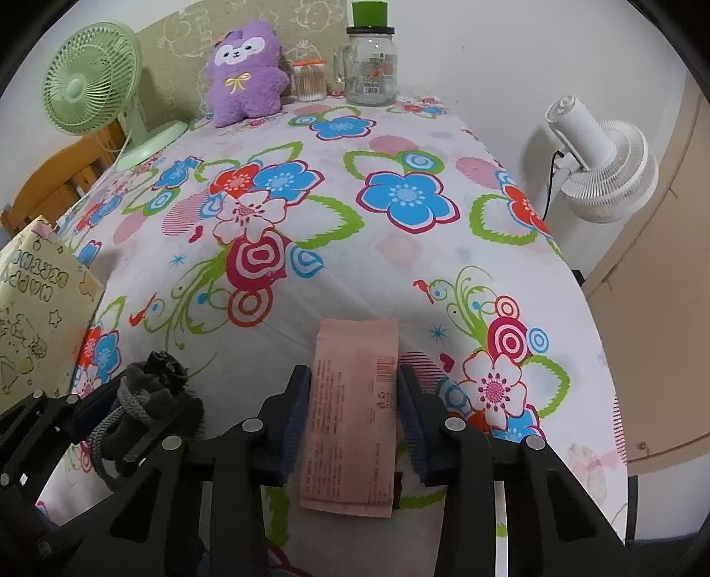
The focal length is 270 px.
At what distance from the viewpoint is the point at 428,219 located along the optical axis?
0.621 ft

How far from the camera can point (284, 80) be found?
1.071 feet

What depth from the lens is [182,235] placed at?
19.6 centimetres

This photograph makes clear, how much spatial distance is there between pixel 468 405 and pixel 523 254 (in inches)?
4.88

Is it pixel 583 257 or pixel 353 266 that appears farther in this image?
pixel 583 257

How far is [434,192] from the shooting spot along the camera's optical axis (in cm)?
20.8

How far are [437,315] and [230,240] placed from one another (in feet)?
0.502

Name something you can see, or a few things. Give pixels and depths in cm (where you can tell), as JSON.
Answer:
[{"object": "white fan", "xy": [603, 173]}, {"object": "pink paper packet", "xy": [352, 412], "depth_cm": 10.9}]

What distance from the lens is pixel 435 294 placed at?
6.05 inches

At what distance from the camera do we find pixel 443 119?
317mm

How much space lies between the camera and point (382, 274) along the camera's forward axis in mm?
162

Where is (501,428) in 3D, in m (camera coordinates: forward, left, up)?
(0.110, -0.073, -0.061)

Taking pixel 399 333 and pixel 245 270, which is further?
pixel 245 270

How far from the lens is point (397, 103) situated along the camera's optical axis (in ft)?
1.173

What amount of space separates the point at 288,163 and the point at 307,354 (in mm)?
203

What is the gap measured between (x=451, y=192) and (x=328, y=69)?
360 mm

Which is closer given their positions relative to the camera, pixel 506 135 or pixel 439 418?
pixel 439 418

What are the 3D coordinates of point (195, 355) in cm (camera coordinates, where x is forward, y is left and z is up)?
(13.8, 9.1, -3.0)
